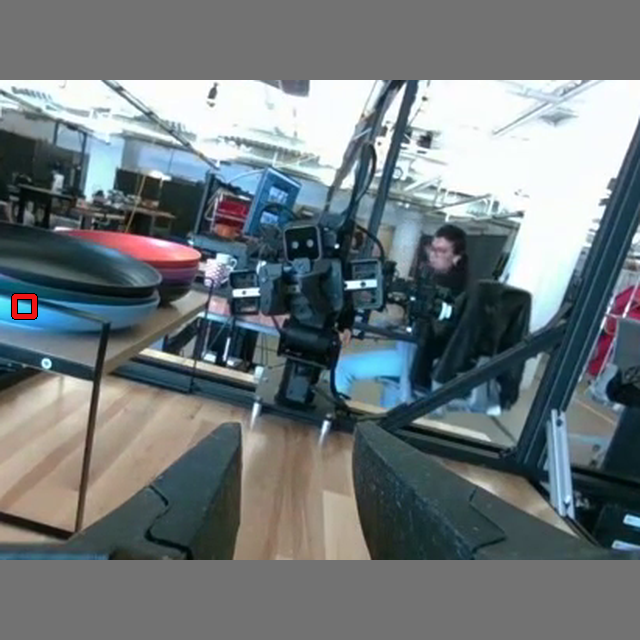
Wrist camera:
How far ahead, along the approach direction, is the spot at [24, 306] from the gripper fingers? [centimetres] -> 24.4 cm
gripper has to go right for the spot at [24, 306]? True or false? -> False
